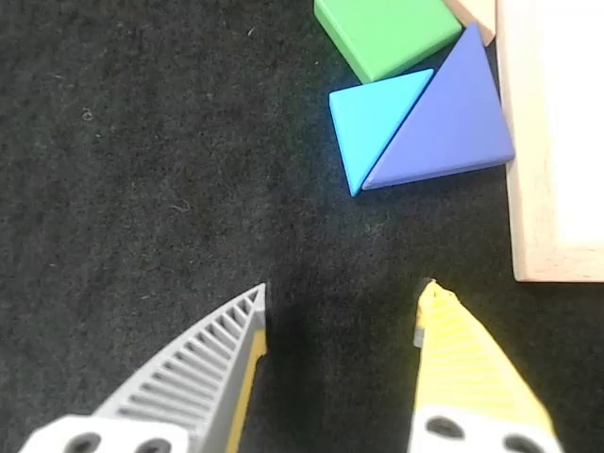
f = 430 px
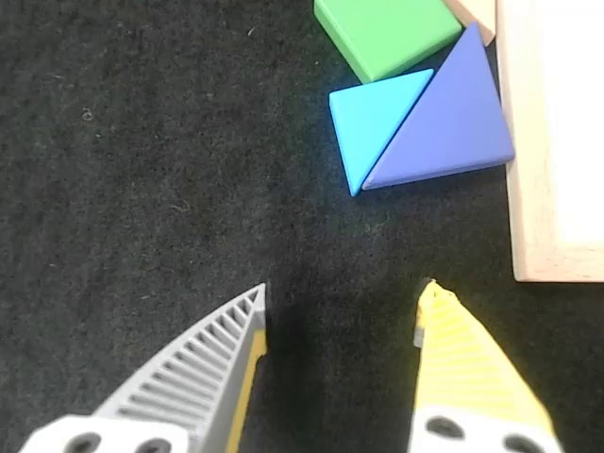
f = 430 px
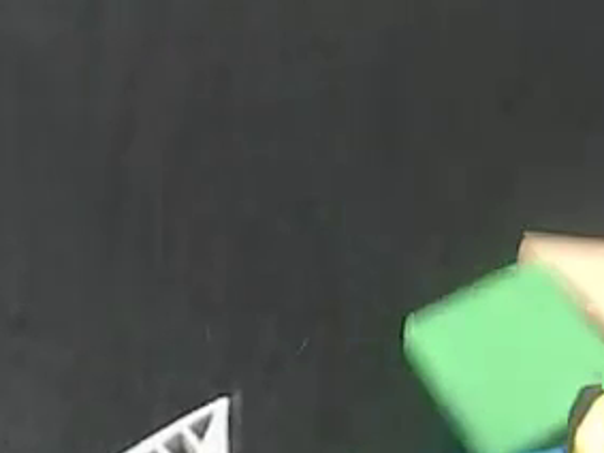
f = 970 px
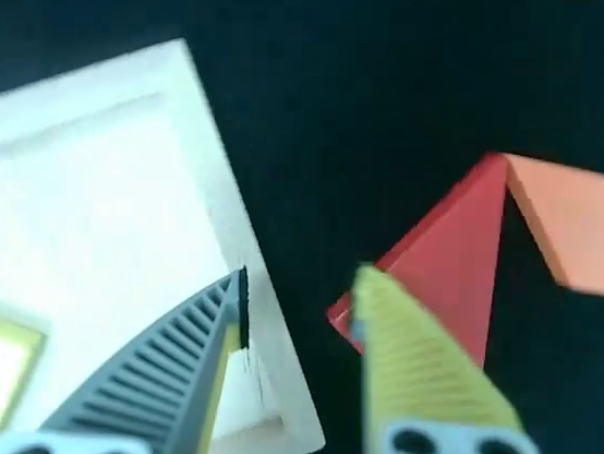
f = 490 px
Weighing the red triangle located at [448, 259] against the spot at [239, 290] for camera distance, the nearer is the spot at [239, 290].
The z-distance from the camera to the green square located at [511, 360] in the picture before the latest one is 205 millimeters.
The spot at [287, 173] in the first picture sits 143 millimeters from the camera.
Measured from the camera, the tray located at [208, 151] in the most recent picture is 133 millimeters away.
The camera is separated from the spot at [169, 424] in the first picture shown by 73 millimeters.
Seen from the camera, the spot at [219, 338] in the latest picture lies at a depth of 107 millimeters.
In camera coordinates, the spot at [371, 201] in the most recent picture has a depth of 147 millimeters.
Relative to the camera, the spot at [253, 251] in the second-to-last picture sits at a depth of 232 millimeters.
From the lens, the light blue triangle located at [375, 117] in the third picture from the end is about 133 millimeters away.
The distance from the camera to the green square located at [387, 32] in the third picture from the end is 138 millimeters.
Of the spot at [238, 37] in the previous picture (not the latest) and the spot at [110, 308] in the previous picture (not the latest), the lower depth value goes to the spot at [110, 308] in the previous picture (not the latest).
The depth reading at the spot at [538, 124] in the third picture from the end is 135 millimeters.
